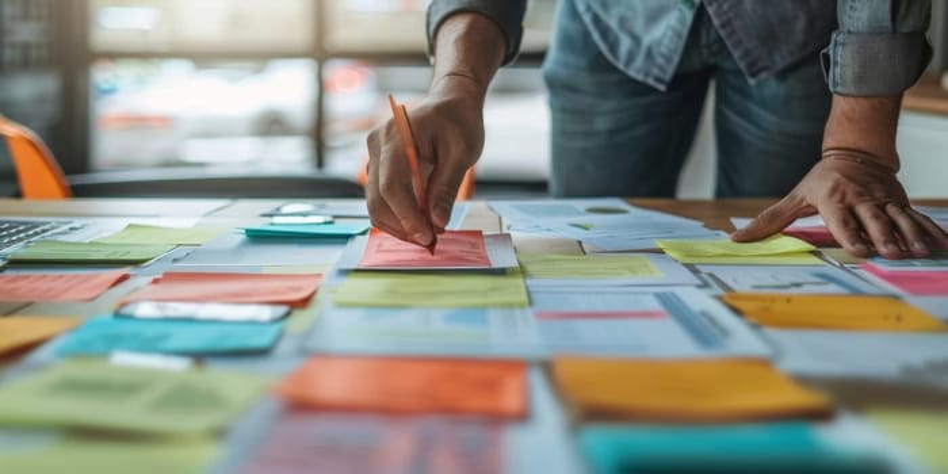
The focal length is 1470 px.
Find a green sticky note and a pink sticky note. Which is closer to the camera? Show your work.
Green sticky note: at (432, 290), depth ≈ 95.5 cm
Pink sticky note: at (421, 257), depth ≈ 105.8 cm
Compare the depths: 95.5 < 105.8
Answer: green sticky note
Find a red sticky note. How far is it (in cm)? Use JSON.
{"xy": [411, 386], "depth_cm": 76.1}
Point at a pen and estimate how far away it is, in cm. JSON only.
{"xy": [412, 161], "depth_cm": 105.0}
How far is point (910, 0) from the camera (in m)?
1.237
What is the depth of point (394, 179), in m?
1.059
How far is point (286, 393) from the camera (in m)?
0.747
